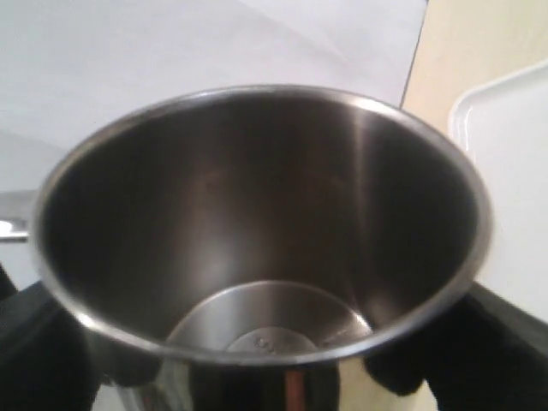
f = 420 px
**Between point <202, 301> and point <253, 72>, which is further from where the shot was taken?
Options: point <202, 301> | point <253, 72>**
point <253, 72>

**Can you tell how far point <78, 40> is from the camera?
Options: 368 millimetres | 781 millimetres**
368 millimetres

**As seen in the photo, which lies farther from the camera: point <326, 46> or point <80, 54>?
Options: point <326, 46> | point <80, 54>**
point <326, 46>

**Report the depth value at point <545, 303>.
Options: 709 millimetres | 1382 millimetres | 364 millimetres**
364 millimetres

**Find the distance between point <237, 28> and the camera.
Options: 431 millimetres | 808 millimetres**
431 millimetres

